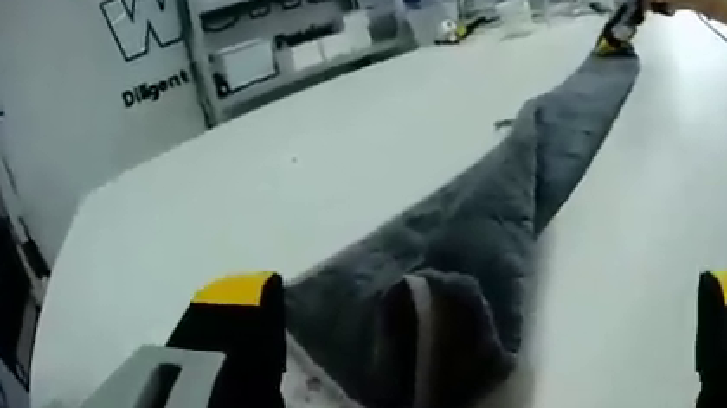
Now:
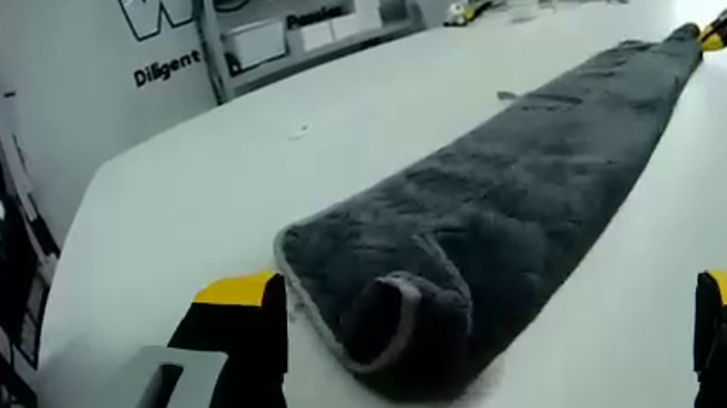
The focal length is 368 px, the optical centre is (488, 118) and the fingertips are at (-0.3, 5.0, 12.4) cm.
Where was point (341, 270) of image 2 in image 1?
[348, 323]
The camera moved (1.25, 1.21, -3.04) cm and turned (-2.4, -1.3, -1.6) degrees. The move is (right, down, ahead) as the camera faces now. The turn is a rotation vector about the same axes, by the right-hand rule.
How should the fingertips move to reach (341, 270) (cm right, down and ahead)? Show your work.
Same point in image 1: (348, 323)
Lens distortion: too large to triangulate
Estimated depth ≈ 20.4 cm
Right of the camera ≈ -9.2 cm
Down from the camera ≈ 9.5 cm
Offset = (right, down, depth) - fingertips = (-9.2, 9.5, 20.4) - (-0.3, 5.0, 12.4) = (-8.9, 4.5, 8.0) cm
Between the fingers? no
